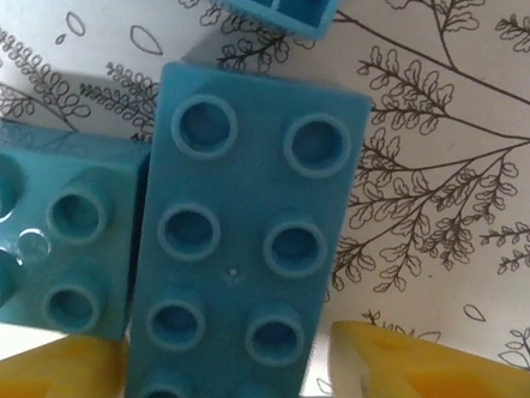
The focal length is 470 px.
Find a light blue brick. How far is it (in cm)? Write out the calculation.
Location: (43, 203)
Opposite edges: (22, 325), (49, 129)
Size in pixels = sqrt((49 - 22)**2 + (325 - 129)**2) = 198 px
Actual size ~ 3.4 cm
Depth = focal length * actual size / size in pixels = 470 * 3.4 / 198 = 8.1 cm
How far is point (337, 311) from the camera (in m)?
0.099
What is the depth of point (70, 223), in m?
0.075
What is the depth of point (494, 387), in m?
0.065
